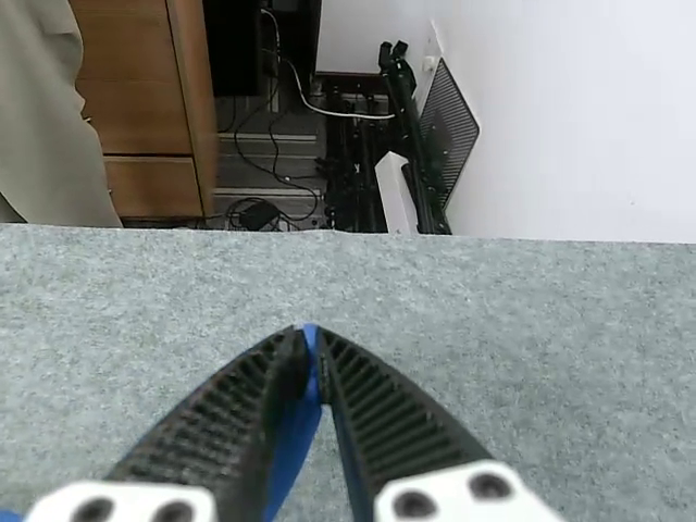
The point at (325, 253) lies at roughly 34.1 cm from the camera.
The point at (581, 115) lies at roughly 56.4 cm from the camera.
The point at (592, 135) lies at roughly 54.9 cm from the camera.
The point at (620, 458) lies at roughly 27.8 cm from the camera.
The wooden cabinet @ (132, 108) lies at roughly 84.0 cm from the camera.
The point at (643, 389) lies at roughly 29.9 cm from the camera.
